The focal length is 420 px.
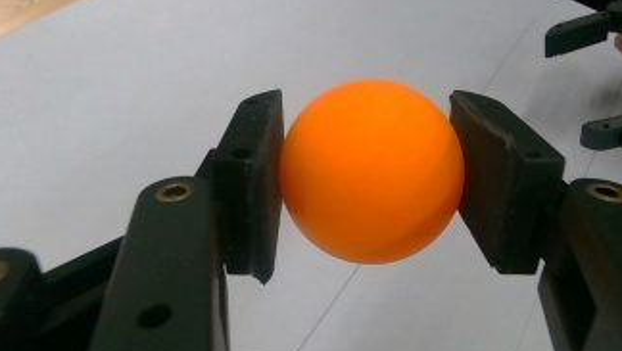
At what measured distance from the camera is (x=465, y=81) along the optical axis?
326 millimetres

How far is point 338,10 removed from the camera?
36.2 cm

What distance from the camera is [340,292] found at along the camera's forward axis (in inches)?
8.86

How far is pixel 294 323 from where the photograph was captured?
215mm

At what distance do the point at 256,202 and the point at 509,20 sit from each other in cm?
39.1

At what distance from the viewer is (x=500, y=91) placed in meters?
0.32

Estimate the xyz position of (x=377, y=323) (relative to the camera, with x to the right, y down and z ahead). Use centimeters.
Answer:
(3.5, 7.7, 21.7)

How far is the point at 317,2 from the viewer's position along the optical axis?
0.36 m

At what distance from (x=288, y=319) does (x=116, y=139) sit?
0.509ft

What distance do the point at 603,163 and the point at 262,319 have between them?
263 mm

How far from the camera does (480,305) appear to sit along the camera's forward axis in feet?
0.74

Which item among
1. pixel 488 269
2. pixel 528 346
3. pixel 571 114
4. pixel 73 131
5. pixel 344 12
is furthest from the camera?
pixel 344 12

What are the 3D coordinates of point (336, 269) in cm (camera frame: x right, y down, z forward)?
(1.5, 5.2, 23.2)

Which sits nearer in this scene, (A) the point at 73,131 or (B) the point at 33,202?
(B) the point at 33,202

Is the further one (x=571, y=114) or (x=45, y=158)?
(x=571, y=114)

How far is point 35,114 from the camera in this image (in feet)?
0.90

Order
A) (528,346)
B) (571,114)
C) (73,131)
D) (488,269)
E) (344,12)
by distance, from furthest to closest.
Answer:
(344,12) → (571,114) → (73,131) → (488,269) → (528,346)

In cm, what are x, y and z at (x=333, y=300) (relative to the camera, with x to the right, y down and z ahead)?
(1.2, 6.6, 22.2)

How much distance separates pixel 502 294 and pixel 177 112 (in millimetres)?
231

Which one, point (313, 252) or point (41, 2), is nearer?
point (313, 252)

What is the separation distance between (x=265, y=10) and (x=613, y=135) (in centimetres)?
27.2

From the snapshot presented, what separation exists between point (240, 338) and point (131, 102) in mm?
172

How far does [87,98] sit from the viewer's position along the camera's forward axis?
0.28m
